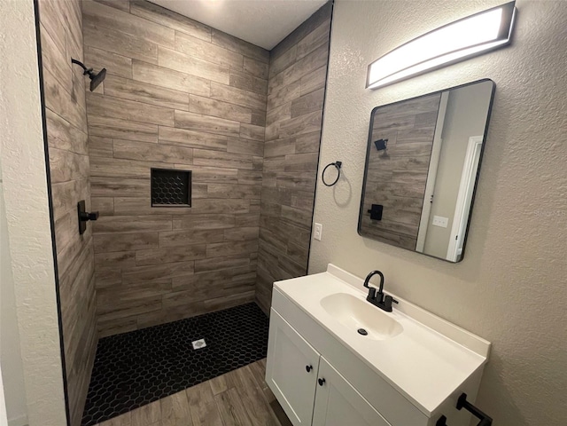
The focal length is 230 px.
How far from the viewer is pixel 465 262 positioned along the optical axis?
1.01m

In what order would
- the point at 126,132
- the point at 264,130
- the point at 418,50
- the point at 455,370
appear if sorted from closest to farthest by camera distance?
the point at 455,370 < the point at 418,50 < the point at 126,132 < the point at 264,130

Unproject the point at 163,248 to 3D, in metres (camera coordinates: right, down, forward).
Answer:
(-1.08, 0.31, 2.11)

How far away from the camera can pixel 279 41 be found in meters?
2.15

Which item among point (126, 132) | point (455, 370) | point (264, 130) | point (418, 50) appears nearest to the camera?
point (455, 370)

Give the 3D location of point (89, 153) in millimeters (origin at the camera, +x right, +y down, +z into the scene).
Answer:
(-1428, -439, 1719)

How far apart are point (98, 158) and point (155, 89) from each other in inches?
27.3

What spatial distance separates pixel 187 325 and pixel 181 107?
1.98 m

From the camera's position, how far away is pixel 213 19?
6.23 feet

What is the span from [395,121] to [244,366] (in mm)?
2014

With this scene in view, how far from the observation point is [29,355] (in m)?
1.06

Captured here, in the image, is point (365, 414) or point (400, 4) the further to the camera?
point (400, 4)

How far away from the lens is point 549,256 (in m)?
0.80

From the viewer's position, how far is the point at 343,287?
1494 mm

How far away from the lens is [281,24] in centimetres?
191

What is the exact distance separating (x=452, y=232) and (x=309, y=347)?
87 cm

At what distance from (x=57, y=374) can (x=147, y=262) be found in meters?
1.02

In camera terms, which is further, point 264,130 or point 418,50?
point 264,130

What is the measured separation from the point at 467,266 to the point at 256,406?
1.52 m

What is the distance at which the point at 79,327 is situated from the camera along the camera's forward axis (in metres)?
1.39

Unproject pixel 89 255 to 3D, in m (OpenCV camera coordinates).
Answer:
(-1.41, 0.31, 1.70)

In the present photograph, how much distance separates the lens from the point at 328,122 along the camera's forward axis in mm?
1662
